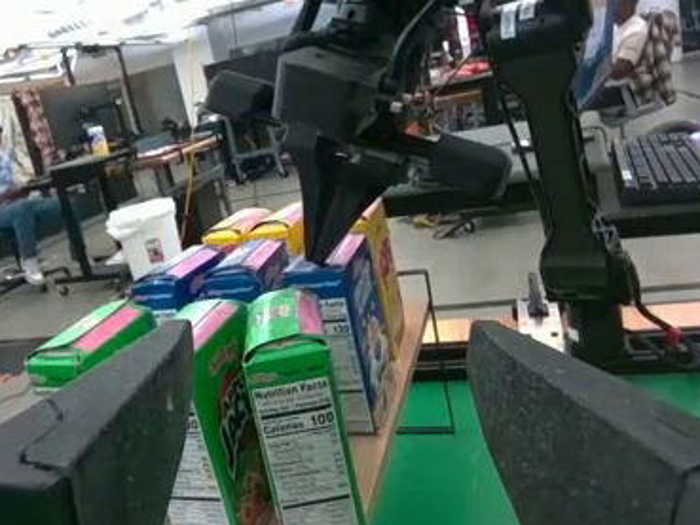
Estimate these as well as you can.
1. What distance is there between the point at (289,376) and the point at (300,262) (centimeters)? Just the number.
13.7
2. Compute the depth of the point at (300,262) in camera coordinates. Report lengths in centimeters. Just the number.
40.5
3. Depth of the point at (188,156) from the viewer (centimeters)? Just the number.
462.9
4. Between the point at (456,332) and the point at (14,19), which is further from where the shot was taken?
point at (14,19)
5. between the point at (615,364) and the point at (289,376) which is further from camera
point at (615,364)
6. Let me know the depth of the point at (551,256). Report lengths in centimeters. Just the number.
66.8
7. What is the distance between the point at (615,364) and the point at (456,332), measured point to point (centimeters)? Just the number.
20.3
